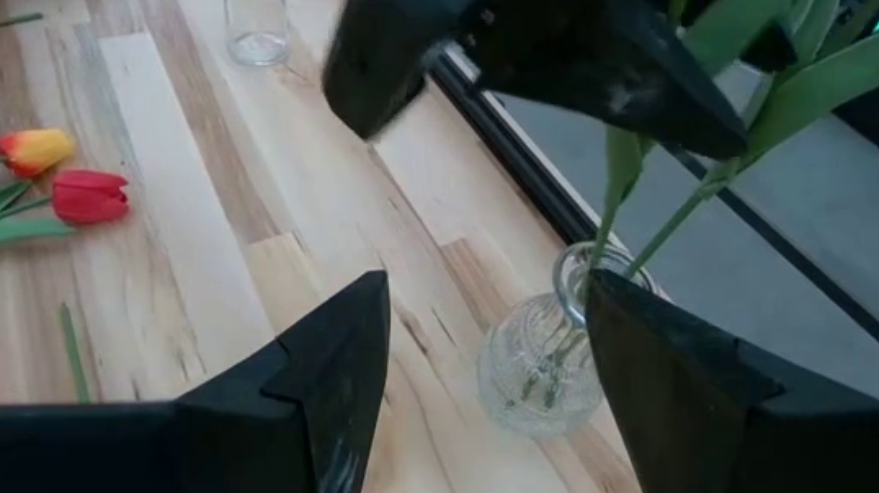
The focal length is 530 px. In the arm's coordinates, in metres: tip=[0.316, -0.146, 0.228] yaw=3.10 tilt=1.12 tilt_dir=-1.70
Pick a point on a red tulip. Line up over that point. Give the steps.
Red tulip: at (90, 201)
Spot straight below the gripper: below the image
Error right in the image ~ -0.212 m
Error up in the image ~ 0.176 m
Image right, in the arm's axes = (cos(yaw), sin(yaw)) = (cos(3.10), sin(3.10)) = (-0.999, 0.042)
Image up, in the arm's axes = (-sin(yaw), cos(yaw)) = (-0.042, -0.999)
Move = error right * image right + error up * image up = -0.212 * (-0.999, 0.042) + 0.176 * (-0.042, -0.999) = (0.204, -0.185) m
Goal = tip + move = (0.316, -0.146) + (0.204, -0.185) = (0.520, -0.331) m
Length of the move = sqrt(0.204**2 + (-0.185)**2) = 0.275 m
Lined up before moving (within 0.02 m)? 0.275 >= 0.02, so no
